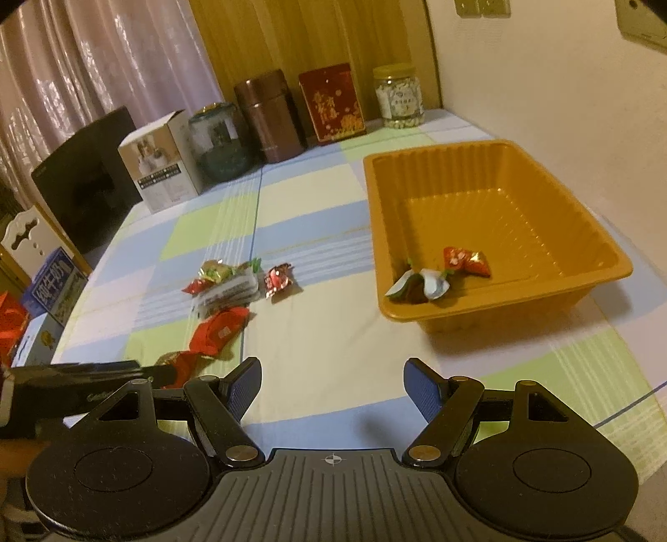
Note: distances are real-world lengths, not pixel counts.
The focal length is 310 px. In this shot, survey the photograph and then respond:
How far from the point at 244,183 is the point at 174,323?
1.141 feet

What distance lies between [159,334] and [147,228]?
0.345 meters

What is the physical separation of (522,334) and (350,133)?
0.532 metres

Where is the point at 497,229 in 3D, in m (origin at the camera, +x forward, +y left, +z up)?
(0.318, -0.191, 0.069)

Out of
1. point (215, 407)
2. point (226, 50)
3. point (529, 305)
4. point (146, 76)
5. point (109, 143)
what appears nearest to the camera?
point (215, 407)

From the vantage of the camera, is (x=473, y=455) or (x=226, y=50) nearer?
(x=473, y=455)

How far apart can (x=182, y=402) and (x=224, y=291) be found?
262 millimetres

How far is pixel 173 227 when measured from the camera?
1.738 feet

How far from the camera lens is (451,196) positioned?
378 mm

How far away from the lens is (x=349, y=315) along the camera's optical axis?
0.953 ft

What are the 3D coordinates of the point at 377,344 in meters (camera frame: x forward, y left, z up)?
(0.261, -0.039, -0.046)

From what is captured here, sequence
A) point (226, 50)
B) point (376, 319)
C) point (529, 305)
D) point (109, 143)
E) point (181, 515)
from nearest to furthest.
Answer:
1. point (181, 515)
2. point (529, 305)
3. point (376, 319)
4. point (226, 50)
5. point (109, 143)

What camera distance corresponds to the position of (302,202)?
0.466 meters

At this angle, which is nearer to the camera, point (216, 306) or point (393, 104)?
point (216, 306)

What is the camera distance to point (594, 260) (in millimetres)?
201

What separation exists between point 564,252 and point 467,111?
464mm

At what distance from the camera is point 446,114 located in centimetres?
61.0

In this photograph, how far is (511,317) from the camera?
227 mm

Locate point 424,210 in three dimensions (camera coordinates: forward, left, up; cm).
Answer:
(37.1, -11.6, 9.8)

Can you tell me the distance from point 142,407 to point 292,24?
28.49 inches

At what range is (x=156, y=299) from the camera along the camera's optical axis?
388 mm

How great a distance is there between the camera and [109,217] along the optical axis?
30.53 inches

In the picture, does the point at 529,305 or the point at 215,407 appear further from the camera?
the point at 529,305
